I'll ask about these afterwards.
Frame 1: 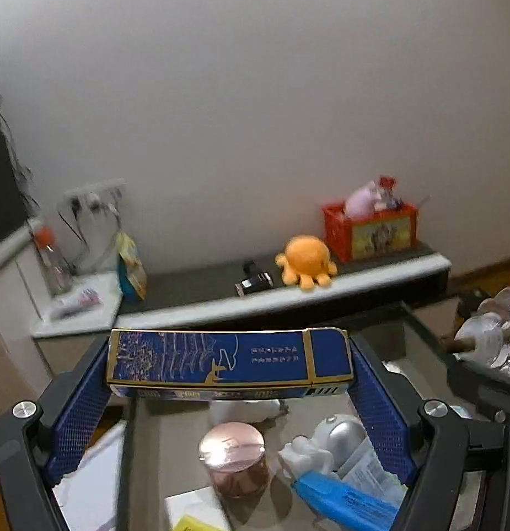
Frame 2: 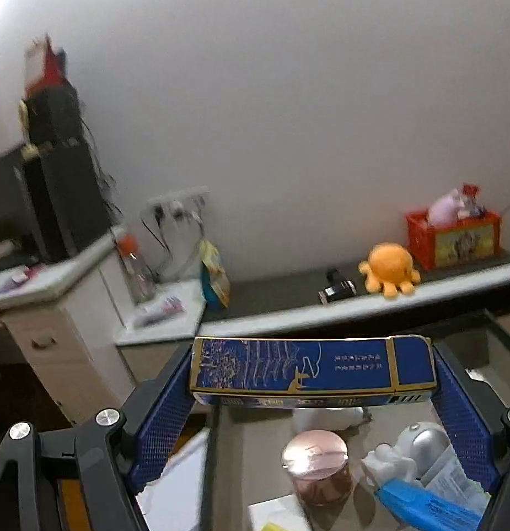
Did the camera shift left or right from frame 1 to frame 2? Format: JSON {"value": "left"}
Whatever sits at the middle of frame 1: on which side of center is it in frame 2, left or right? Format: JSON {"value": "right"}
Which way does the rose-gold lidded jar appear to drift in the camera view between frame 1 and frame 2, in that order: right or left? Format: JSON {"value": "right"}
